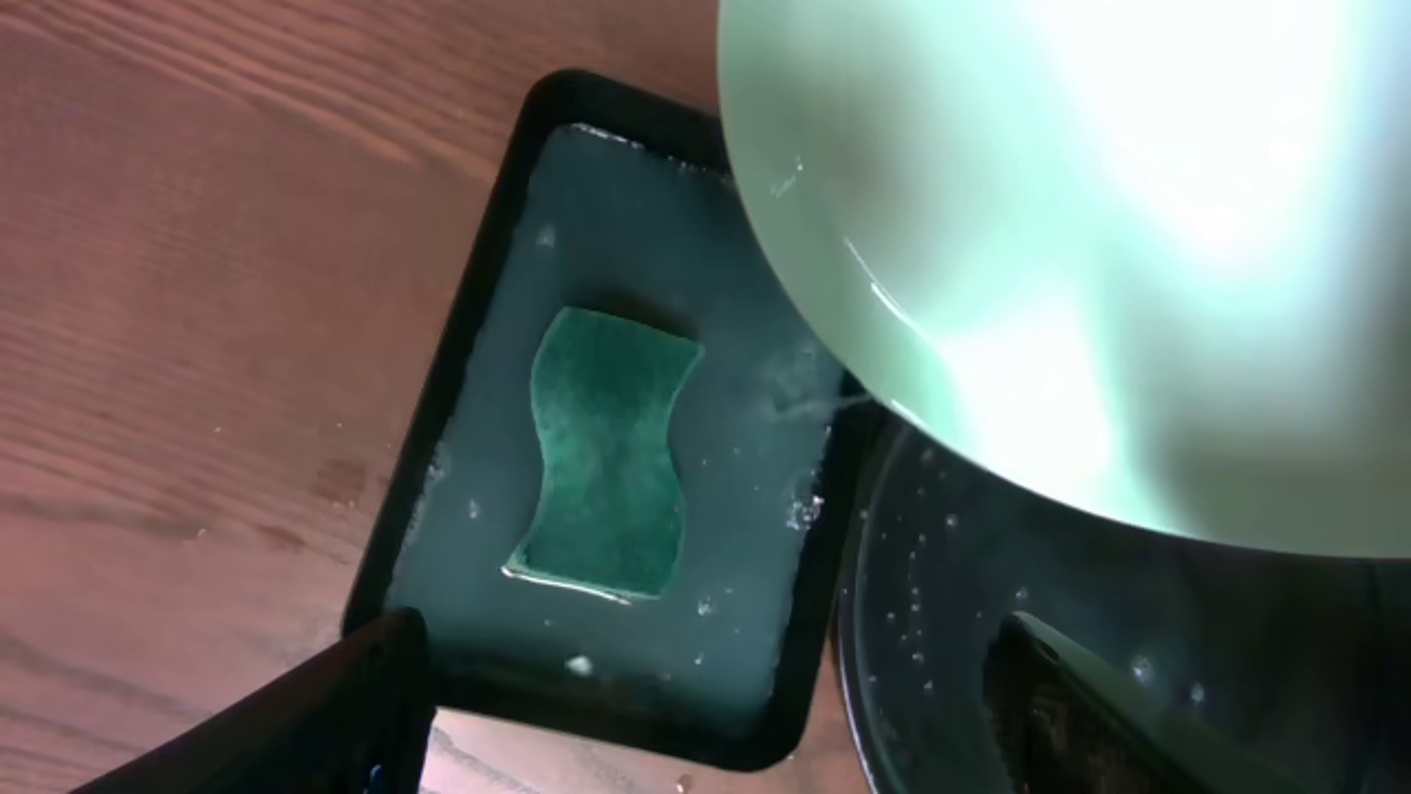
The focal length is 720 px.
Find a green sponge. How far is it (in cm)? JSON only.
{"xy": [607, 451], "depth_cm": 30.4}
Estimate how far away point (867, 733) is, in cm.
33.1
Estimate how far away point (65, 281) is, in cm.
29.5
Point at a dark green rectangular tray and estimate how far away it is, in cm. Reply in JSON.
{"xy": [477, 378], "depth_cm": 31.9}
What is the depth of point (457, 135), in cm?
33.9
